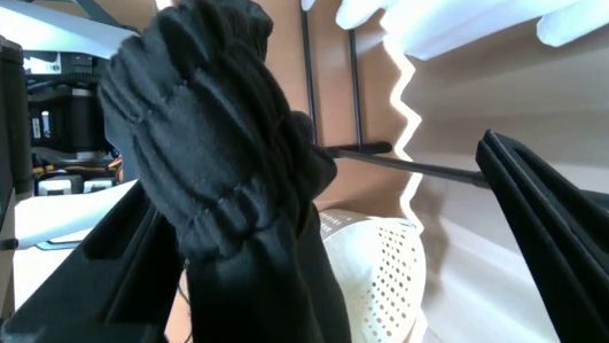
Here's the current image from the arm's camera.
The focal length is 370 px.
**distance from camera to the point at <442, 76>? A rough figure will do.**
It's 1.06 m away.

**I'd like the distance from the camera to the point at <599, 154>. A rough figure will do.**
About 0.63 m.

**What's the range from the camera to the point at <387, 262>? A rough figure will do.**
It's roughly 1.29 m from the lens.

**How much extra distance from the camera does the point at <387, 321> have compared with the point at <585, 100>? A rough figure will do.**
I'd say 0.46 m.

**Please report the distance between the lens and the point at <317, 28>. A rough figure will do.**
1.23 m.

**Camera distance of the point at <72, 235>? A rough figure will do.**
Depth: 0.90 m.

